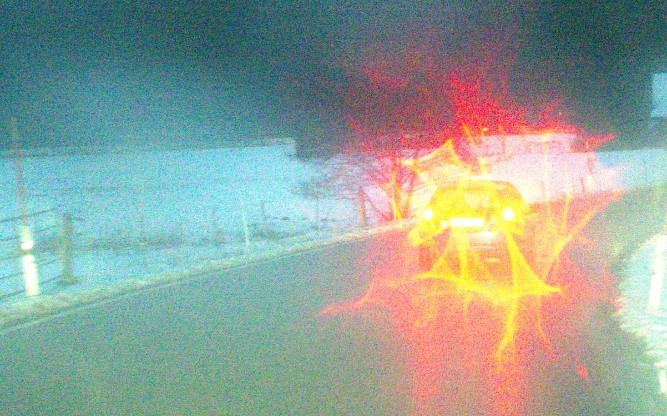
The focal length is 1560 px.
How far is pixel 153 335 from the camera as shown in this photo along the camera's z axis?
49.8ft

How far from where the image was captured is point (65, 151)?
18.9 metres

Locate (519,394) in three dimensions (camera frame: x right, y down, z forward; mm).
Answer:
(1390, 1387, 11617)

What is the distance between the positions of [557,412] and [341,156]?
57349 mm

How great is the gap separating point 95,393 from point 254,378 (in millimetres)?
1406

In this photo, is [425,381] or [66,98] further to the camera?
[66,98]

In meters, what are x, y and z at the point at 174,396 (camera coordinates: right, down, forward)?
(-1.12, 1.33, 11.04)

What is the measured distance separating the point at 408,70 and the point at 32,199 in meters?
50.0

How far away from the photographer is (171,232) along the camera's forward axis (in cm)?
7090

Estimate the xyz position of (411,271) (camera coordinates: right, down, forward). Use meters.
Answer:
(1.21, 0.98, 24.27)

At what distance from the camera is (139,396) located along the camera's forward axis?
10922 millimetres

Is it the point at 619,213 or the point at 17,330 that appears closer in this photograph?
the point at 17,330

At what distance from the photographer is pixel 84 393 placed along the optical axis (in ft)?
37.0

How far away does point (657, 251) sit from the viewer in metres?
17.8

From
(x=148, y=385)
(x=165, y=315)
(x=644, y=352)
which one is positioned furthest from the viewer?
(x=165, y=315)

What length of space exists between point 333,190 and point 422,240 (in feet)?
145

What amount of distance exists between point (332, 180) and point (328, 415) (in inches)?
2284

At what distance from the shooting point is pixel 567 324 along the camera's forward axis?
16990 mm

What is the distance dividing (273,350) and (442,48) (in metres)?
54.4

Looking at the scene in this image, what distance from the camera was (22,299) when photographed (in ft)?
62.3

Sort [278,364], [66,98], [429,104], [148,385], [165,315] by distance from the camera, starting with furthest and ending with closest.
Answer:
[429,104]
[66,98]
[165,315]
[278,364]
[148,385]

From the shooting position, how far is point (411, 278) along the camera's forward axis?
24.1m

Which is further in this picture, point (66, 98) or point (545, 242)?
point (545, 242)
